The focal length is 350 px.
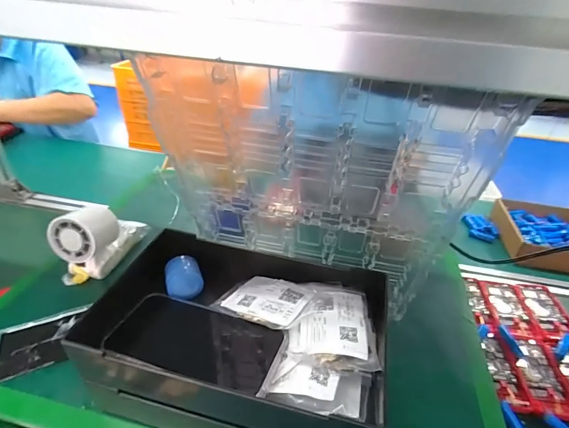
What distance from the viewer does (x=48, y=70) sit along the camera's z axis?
1046 millimetres

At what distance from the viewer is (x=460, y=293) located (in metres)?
0.477

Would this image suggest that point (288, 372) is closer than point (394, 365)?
Yes

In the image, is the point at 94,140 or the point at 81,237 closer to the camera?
the point at 81,237

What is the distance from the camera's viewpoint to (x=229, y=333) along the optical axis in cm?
44.2

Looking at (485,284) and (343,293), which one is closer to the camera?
(343,293)

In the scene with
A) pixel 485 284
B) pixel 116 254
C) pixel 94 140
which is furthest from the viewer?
pixel 94 140

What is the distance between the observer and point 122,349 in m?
0.362

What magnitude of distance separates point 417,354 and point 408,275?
11.8 centimetres

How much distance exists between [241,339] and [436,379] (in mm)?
237

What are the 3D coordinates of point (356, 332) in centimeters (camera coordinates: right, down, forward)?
(6.5, 10.7, 31.0)

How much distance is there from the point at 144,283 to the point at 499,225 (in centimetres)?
76.9

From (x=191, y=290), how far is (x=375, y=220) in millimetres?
206

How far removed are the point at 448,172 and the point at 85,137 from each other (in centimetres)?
131.7

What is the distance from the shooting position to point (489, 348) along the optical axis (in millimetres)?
522

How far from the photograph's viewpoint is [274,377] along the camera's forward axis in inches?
11.49

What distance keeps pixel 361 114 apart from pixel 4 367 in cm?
43.6

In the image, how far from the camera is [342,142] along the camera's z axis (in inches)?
10.05

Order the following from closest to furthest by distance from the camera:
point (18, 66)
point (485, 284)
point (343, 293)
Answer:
1. point (343, 293)
2. point (485, 284)
3. point (18, 66)

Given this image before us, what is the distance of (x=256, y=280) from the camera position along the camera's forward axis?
38.6cm

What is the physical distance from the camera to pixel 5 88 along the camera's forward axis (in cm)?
104.9

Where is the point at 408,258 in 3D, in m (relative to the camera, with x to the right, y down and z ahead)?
(0.128, 0.046, 0.356)

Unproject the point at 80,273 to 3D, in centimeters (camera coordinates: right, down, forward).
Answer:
(-27.1, 7.9, 46.3)
